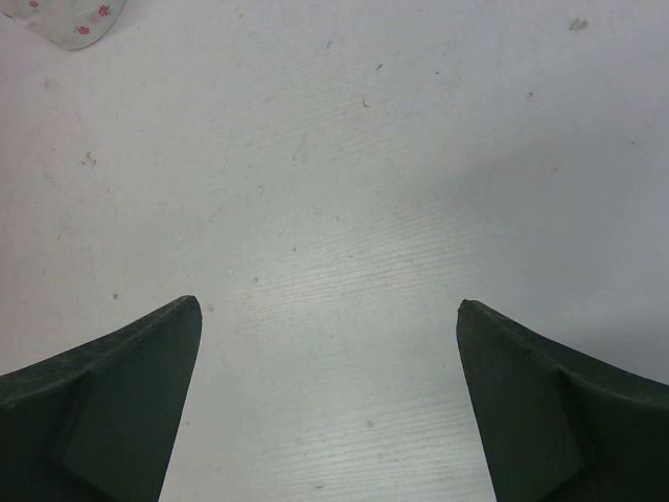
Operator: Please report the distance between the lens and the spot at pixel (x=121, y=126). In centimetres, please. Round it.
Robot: That's 40 cm.
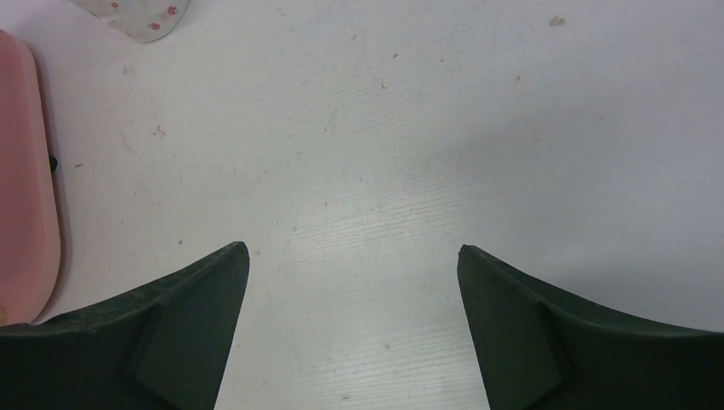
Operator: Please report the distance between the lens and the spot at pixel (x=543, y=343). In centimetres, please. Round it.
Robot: That's 8 cm.
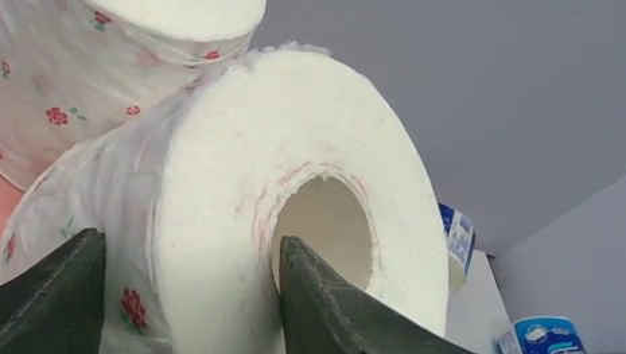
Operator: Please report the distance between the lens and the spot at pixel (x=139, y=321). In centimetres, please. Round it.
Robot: That's 13 cm.
